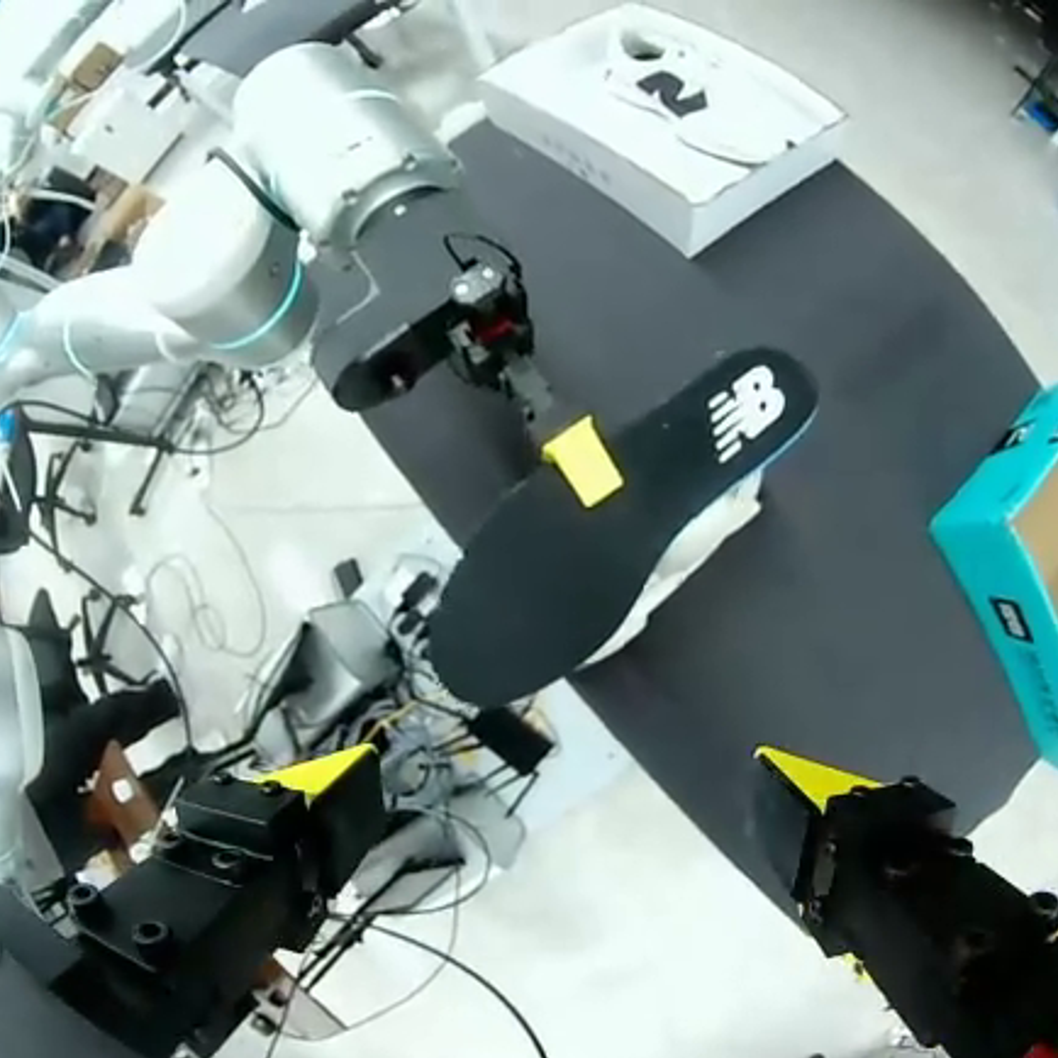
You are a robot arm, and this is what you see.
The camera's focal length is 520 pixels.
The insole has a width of 3.1 in.
